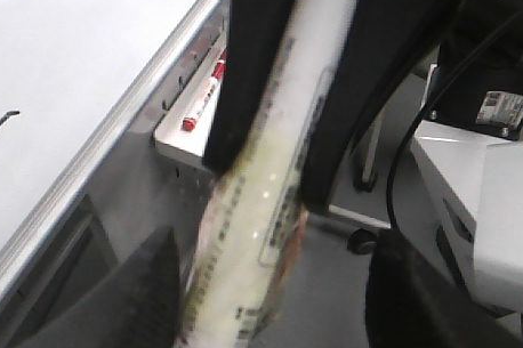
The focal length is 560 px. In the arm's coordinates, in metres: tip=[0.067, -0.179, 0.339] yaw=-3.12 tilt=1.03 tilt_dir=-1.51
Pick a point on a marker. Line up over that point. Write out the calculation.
Marker: at (265, 197)
Where the gripper would land: (275, 267)
Gap right in the image ≈ -0.001 m
Gap up in the image ≈ 0.007 m
Image right, in the arm's axes = (cos(yaw), sin(yaw)) = (cos(-3.12), sin(-3.12)) = (-1.000, -0.022)
Image up, in the arm's axes = (-sin(yaw), cos(yaw)) = (0.022, -1.000)
Move = gap right × image right + gap up × image up = -0.001 × (-1.000, -0.022) + 0.007 × (0.022, -1.000) = (0.001, -0.007) m
Goal = tip + move = (0.067, -0.179) + (0.001, -0.007) = (0.068, -0.186) m
Distance to move = √(0.001² + (-0.007)²) = 0.007 m
Already lined up (within 0.02 m)? 0.007 < 0.02, so yes
